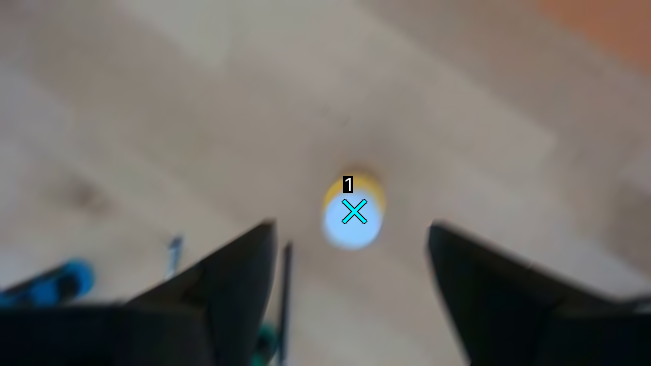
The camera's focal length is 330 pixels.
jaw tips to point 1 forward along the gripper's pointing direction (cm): 4.5
